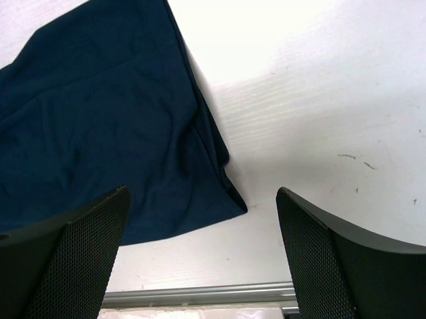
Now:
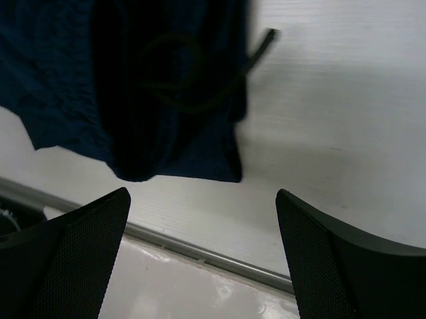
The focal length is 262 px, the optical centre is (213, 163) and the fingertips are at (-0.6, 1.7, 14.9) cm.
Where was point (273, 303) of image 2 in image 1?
[252, 314]
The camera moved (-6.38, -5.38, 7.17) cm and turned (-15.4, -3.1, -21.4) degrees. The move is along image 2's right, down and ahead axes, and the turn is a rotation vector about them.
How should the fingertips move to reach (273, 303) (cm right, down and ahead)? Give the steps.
Match in image 1: (252, 314)
Lens distortion: small
Corrected for the turn = (252, 314) rotated by (15.4, 3.1, 21.4) degrees = (222, 238)
Shift in y = 238 − 303 = -65 px
Pixels from centre = 238 − 163 = 75 px
Depth = (focal length × move down − pixels from centre × move ahead) / shift = (262 × (-5.38) − 75 × 7.17) / (-65) = (-1409.56 − 537.75) / (-65) = -1947.31 / (-65) = 30.0 cm
Right of the camera ≈ 7.0 cm
Down from the camera ≈ 16.3 cm
From the fingertips = (right, down, depth) − fingertips = (7.0, 16.3, 30.0) − (-0.6, 1.7, 14.9) = (7.6, 14.6, 15.1) cm
Between the fingers? no
